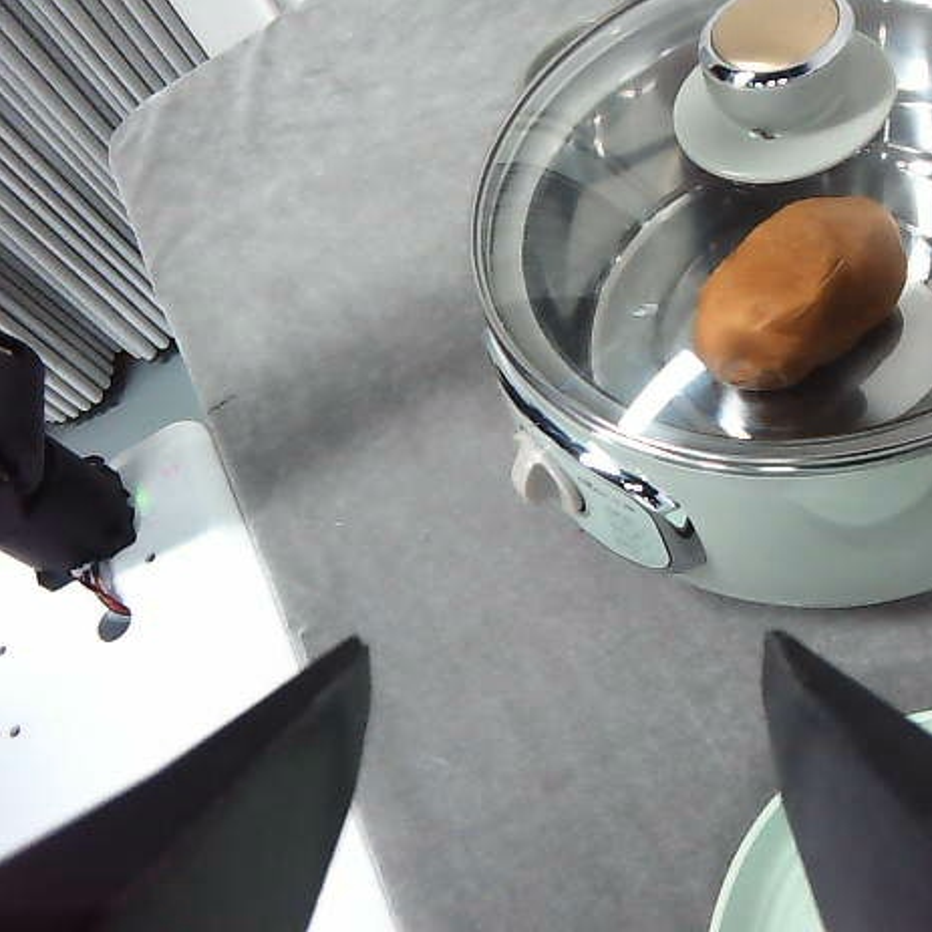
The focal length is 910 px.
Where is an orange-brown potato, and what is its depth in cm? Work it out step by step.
Location: (816, 276)
Edge pixels: (703, 358), (895, 224)
Apparent size = sqrt((895 - 703)**2 + (358 - 224)**2) = 234 px
True size ~ 8.9 cm
Depth = focal length * true size / apparent size = 910 * 8.9 / 234 = 34.6 cm
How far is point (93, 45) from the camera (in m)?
1.283
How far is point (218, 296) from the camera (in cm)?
58.1
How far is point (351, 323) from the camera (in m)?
0.538
